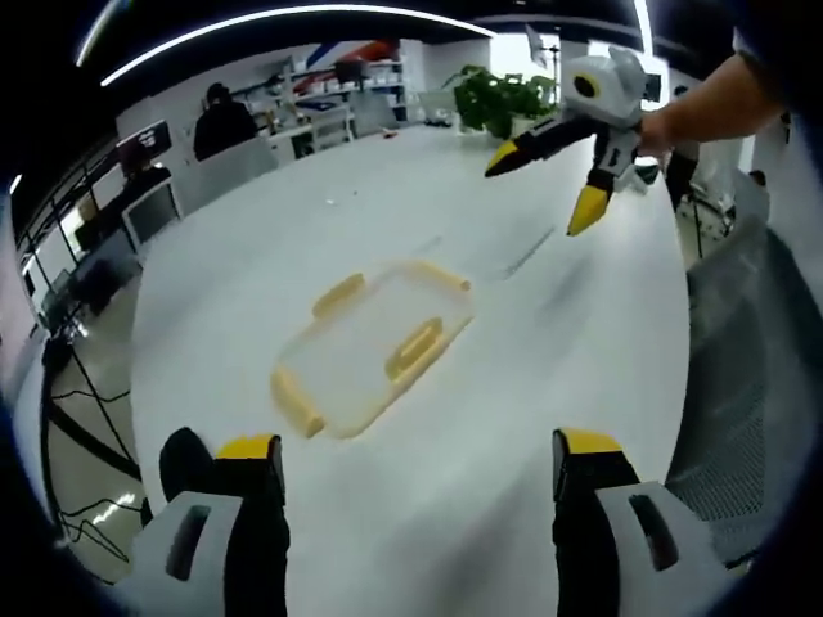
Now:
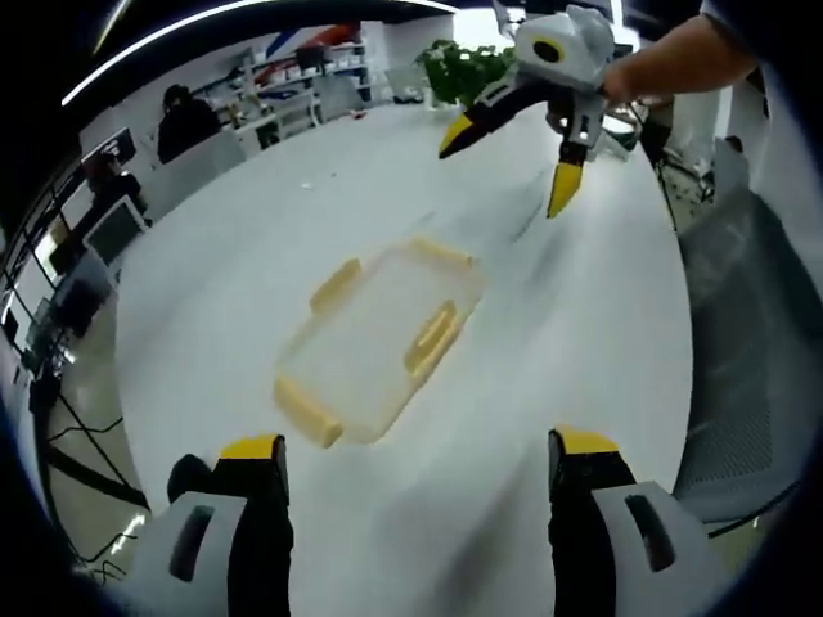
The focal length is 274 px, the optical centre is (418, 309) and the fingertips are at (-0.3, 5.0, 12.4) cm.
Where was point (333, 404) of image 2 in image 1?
[318, 401]
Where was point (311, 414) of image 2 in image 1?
[298, 407]
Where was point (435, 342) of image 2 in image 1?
[418, 355]
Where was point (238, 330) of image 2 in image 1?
[247, 328]
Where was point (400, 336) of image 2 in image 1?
[385, 347]
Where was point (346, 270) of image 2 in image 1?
[349, 283]
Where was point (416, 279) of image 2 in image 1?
[413, 297]
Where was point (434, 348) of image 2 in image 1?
[416, 361]
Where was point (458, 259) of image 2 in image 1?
[454, 282]
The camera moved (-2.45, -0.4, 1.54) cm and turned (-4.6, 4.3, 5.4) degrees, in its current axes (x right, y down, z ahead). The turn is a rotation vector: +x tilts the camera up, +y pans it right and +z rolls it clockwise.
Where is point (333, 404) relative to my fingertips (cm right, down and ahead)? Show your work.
In image 1: (318, 401)
Lens distortion: small
Without the rotation = (318, 401) rotated by (4.6, -4.3, -5.4) degrees = (305, 389)
Parallax in x = 305 - 333 = -28 px
Pixels from centre = 305 - 418 = -113 px
Depth = (focal length * move right - pixels from centre * move ahead) / parallax = (274 * (-2.45) - (-113) * 1.54) / (-28) = (-671.3 - (-174.02)) / (-28) = -497.28 / (-28) = 17.8 cm
Right of the camera ≈ -6.0 cm
Down from the camera ≈ 6.7 cm
Offset = (right, down, depth) - fingertips = (-6.0, 6.7, 17.8) - (-0.3, 5.0, 12.4) = (-5.7, 1.7, 5.4) cm
Would closing now pinch that exact spot? no
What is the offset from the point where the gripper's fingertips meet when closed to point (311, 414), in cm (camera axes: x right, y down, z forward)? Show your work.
In image 1: (298, 407)
Lens distortion: too large to triangulate
Estimated depth ≈ 16.5 cm
Right of the camera ≈ -7.2 cm
Down from the camera ≈ 7.1 cm
Offset = (right, down, depth) - fingertips = (-7.2, 7.1, 16.5) - (-0.3, 5.0, 12.4) = (-6.9, 2.1, 4.1) cm
Would closing now pinch that exact spot? no
